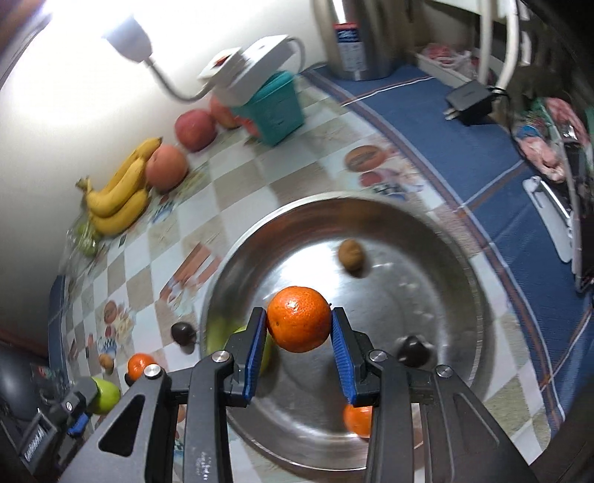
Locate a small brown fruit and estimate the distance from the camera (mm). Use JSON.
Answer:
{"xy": [351, 255], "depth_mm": 176}

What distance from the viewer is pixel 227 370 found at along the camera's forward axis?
0.235 feet

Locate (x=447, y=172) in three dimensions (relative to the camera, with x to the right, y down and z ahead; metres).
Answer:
(0.166, -0.090, 0.196)

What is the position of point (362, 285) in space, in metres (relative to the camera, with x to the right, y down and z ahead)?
(0.056, 0.026, 0.187)

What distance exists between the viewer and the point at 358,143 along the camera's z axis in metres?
0.241

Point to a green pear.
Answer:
(267, 356)

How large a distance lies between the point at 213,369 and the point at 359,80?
433 millimetres

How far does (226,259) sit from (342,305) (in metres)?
0.108

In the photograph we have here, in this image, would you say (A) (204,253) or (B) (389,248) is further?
(A) (204,253)

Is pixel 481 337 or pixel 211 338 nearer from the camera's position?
pixel 481 337

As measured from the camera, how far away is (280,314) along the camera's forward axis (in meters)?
0.108

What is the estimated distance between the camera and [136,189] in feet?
1.005

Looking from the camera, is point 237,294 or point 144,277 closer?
point 237,294

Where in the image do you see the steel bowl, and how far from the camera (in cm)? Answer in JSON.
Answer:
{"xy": [438, 237], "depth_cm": 15.1}

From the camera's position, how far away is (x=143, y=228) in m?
0.307

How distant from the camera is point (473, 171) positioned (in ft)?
0.613

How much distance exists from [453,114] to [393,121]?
9.6 cm

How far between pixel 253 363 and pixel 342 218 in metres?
0.149

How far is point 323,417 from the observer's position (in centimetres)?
15.5

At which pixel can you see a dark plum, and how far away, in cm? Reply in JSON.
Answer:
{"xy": [412, 349], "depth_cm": 13.8}

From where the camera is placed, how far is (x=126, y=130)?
29.8 centimetres

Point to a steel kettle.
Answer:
[356, 33]

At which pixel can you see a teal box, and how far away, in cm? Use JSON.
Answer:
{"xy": [274, 108], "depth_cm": 23.2}
